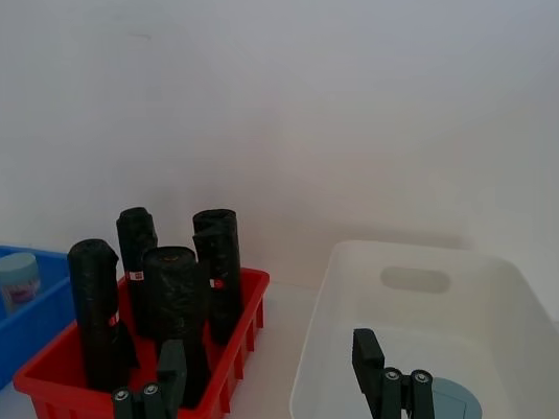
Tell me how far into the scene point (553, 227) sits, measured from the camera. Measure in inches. That's 19.8 inches.
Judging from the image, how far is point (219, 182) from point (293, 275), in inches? About 6.9 inches, straight-line.
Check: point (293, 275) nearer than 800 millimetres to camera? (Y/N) Y
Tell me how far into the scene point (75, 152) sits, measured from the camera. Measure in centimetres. Close to 63.2 centimetres.
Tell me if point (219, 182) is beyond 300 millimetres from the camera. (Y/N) Y
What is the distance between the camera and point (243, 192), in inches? Around 23.2 inches.
